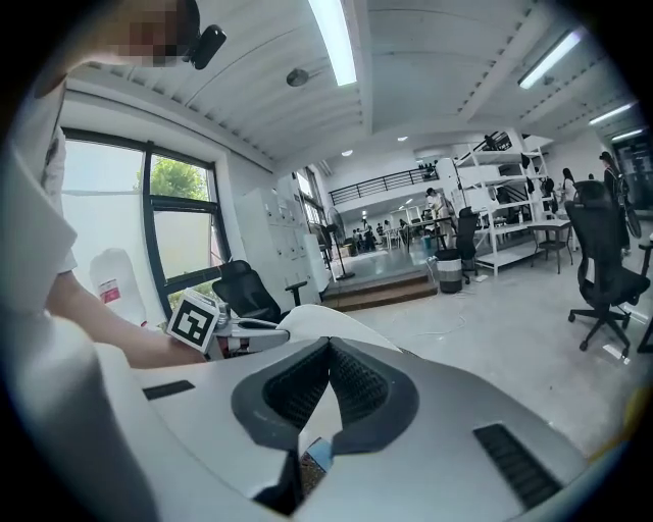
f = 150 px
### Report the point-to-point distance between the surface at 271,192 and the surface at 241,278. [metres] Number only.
1.14

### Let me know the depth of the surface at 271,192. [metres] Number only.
1.80

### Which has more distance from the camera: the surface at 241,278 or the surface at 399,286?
surface at 399,286

